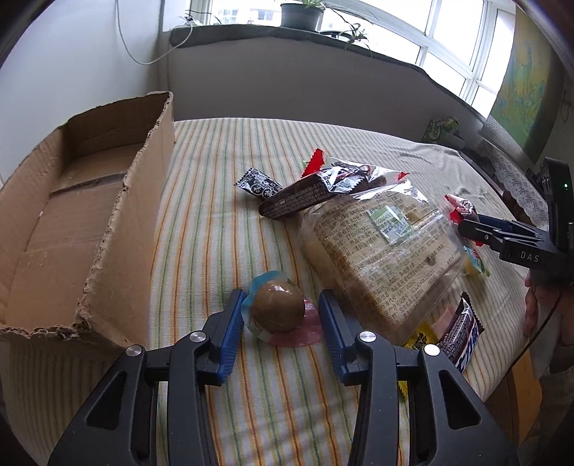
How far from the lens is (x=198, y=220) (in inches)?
6.00

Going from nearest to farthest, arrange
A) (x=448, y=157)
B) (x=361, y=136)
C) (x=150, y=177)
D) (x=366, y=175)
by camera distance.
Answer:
(x=150, y=177) → (x=366, y=175) → (x=361, y=136) → (x=448, y=157)

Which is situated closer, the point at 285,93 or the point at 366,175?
the point at 366,175

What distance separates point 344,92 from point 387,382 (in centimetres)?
80.7

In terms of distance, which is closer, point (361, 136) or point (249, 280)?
point (249, 280)

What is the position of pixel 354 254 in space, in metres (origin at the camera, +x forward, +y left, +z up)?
(0.109, -0.037, -0.008)

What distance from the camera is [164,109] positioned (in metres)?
0.140

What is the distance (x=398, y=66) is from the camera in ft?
1.761

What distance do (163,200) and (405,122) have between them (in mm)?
963

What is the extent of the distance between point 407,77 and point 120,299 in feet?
3.190

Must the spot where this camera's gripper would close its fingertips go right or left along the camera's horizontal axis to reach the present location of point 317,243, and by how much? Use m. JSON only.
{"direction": "right", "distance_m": 0.020}

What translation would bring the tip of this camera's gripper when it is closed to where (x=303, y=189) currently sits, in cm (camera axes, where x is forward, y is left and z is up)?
(0.3, -1.3, 6.5)

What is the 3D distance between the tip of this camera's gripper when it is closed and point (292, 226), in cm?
5.5

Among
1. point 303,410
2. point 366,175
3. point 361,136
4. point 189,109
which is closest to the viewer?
point 303,410

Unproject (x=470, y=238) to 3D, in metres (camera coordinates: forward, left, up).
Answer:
(0.166, -0.193, 0.000)

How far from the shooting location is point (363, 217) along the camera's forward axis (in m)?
0.125

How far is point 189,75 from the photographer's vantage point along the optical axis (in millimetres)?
492

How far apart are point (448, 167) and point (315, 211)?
393mm

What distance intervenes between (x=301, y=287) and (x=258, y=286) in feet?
0.088

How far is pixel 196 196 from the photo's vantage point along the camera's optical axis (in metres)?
0.168

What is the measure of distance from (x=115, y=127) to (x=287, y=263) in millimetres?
258

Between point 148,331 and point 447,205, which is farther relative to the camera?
point 447,205

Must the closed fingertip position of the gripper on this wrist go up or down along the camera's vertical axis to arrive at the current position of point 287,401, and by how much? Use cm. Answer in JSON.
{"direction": "down", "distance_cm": 4.3}

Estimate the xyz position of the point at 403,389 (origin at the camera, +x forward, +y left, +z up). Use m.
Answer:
(0.090, -0.069, -0.086)

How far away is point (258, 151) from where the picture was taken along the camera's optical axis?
0.742 feet

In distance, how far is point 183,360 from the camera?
61mm

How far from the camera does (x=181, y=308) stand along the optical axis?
0.109m
